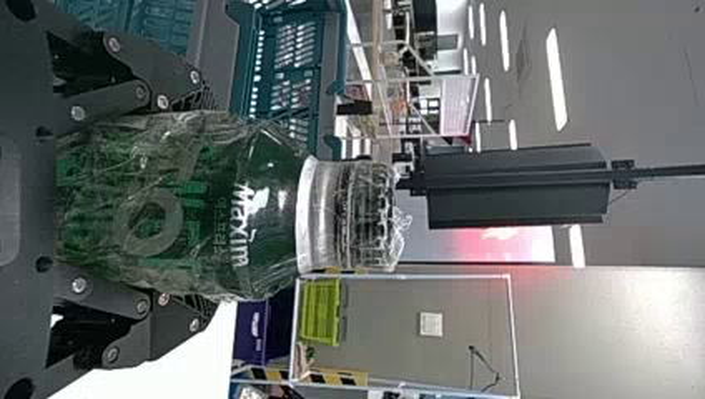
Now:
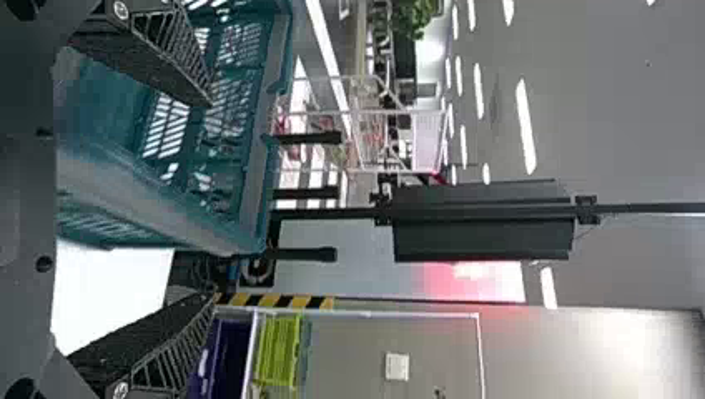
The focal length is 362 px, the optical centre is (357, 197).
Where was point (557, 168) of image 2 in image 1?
[588, 125]
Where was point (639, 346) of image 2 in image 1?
[670, 302]
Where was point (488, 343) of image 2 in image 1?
[518, 301]
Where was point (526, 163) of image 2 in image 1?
[556, 120]
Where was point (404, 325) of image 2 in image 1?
[437, 285]
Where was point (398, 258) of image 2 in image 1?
[432, 225]
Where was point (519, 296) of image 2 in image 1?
[549, 256]
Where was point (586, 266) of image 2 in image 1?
[617, 224]
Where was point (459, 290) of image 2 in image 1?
[489, 251]
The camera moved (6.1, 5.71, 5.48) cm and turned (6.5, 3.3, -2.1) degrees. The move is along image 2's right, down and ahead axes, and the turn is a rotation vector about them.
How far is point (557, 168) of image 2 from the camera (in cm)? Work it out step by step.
In image 1: (588, 125)
Lens distortion: small
With the camera's turn undone = (588, 125) rotated by (-6.5, -3.3, 2.1) degrees = (558, 176)
Shift in y = 176 - 168 = 8 px, too small to triangulate
Depth by eye ≈ 355.2 cm
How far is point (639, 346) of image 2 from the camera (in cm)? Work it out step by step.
In image 1: (670, 302)
Lens distortion: small
With the camera's turn undone = (670, 302) rotated by (-6.5, -3.3, 2.1) degrees = (642, 353)
Shift in y = 353 - 346 = 7 px, too small to triangulate
Depth by eye ≈ 180.5 cm
